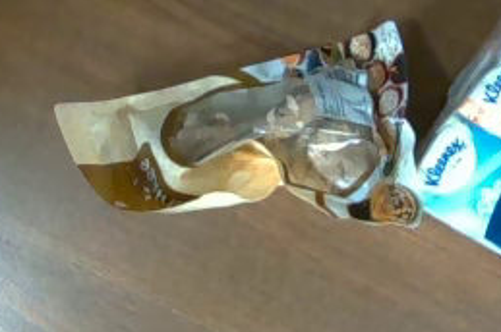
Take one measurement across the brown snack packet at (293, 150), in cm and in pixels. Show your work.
Actual span: about 18.0 cm
Edges: (103, 198), (407, 122)
Apparent span = sqrt((407 - 103)^2 + (198 - 122)^2) = 313 px
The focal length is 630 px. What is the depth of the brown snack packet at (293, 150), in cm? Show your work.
Depth = focal length * actual span / apparent span = 630 * 18.0 / 313 = 36.2 cm
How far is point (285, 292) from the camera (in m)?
0.40
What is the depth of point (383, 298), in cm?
39.0
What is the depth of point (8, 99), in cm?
44.8
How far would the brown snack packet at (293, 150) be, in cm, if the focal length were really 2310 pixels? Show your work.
Depth = focal length * actual span / apparent span = 2310 * 18.0 / 313 = 132.8 cm
